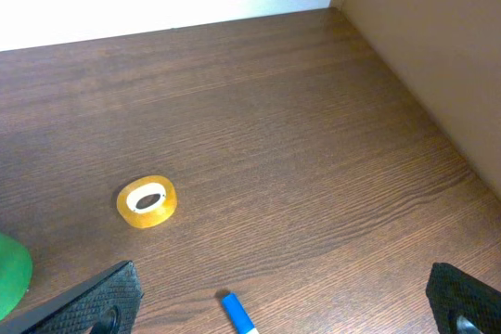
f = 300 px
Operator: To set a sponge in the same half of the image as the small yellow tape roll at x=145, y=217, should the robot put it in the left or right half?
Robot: Left.
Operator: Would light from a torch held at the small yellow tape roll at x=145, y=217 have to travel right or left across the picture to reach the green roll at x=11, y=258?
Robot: Left.
